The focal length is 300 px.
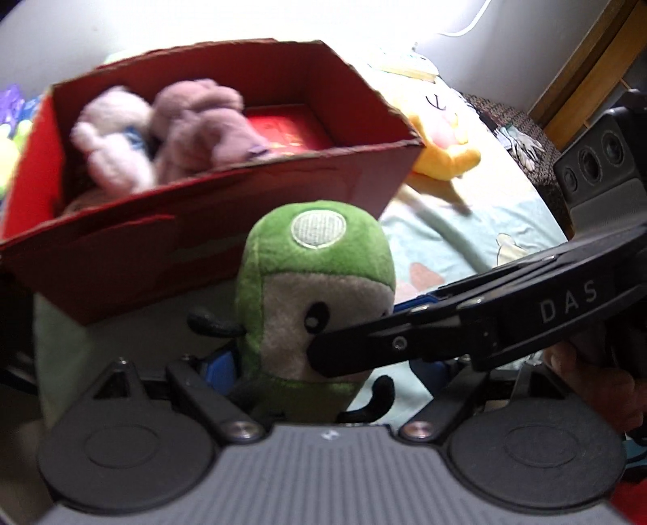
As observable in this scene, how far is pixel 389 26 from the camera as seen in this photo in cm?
61.3

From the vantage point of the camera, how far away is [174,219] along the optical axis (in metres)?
0.16

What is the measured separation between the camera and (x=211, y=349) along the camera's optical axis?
0.22 m

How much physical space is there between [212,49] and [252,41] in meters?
0.04

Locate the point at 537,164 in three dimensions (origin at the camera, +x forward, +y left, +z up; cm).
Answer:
(84.5, -72.8, 37.2)

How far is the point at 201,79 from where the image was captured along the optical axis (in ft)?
0.81

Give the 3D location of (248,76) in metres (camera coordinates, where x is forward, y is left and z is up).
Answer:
(0.272, 0.092, 0.211)

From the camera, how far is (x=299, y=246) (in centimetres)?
11.9

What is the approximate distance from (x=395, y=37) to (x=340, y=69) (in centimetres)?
62.6

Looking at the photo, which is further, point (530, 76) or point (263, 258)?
point (530, 76)

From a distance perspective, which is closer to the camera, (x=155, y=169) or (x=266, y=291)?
(x=266, y=291)

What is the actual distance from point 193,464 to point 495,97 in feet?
4.65

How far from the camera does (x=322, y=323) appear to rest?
11.6 cm

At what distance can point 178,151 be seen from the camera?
0.20 m

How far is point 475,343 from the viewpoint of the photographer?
7.7cm

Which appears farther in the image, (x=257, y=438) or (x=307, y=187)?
(x=307, y=187)

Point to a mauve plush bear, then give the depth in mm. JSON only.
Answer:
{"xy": [202, 121], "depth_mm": 193}

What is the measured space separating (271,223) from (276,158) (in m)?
0.06
